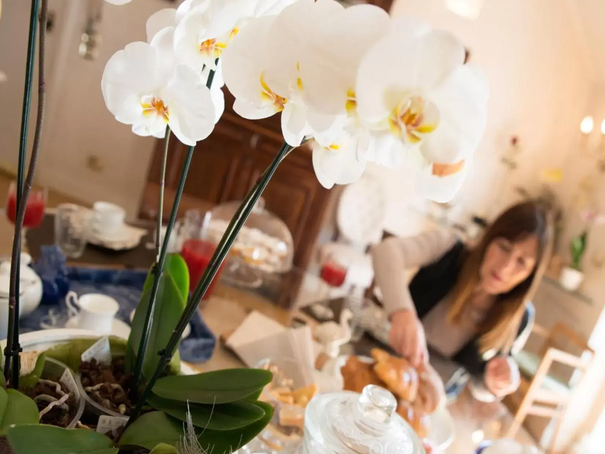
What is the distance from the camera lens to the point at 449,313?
5.73 ft

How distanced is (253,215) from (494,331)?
90 centimetres

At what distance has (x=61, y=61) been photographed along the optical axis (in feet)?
12.2

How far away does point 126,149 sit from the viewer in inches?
151

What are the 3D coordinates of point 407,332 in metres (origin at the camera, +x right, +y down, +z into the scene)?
(0.26, 0.26, 1.26)

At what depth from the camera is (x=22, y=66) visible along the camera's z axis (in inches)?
156

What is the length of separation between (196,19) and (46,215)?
51.5 inches

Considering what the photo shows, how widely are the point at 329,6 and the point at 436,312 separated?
160 centimetres

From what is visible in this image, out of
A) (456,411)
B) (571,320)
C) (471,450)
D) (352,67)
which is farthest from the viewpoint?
(571,320)

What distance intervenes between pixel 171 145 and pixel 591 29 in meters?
2.87

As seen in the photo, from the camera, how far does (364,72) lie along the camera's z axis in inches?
12.3

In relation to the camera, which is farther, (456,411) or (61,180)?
(61,180)

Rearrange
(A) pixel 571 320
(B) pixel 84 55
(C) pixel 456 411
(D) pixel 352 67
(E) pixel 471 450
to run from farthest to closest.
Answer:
(B) pixel 84 55
(A) pixel 571 320
(C) pixel 456 411
(E) pixel 471 450
(D) pixel 352 67

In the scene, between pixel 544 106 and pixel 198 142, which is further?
pixel 544 106

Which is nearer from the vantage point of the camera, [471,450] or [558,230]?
[471,450]

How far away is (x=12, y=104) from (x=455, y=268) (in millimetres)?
3532

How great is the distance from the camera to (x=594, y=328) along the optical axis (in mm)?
2674

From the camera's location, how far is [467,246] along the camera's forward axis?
6.15ft

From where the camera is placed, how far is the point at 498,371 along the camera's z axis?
134 centimetres

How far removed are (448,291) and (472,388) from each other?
529 mm

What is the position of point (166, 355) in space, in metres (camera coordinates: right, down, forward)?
(-0.11, 0.11, 0.44)

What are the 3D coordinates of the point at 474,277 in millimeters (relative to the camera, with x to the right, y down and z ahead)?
(580, 170, 1704)

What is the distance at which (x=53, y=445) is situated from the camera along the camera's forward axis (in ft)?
1.09
